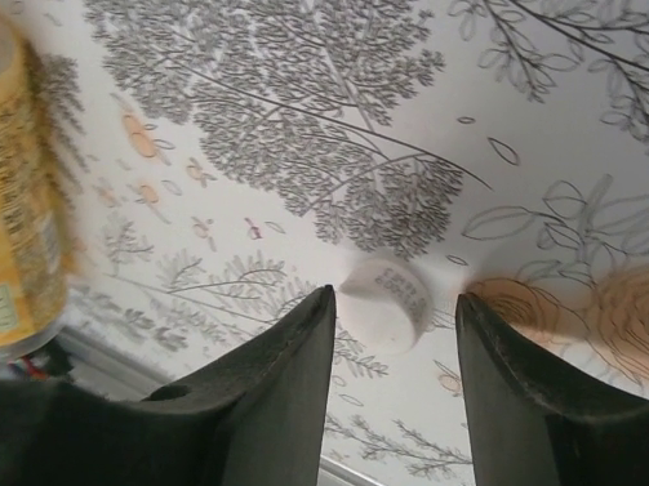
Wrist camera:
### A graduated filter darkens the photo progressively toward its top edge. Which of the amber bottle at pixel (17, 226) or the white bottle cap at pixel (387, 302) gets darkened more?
the amber bottle

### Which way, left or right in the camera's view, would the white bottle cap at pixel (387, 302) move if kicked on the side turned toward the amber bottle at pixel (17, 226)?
right

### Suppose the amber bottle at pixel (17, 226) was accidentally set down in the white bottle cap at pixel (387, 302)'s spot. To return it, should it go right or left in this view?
left

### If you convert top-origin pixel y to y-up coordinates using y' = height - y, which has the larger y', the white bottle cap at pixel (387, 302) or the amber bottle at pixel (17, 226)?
the amber bottle

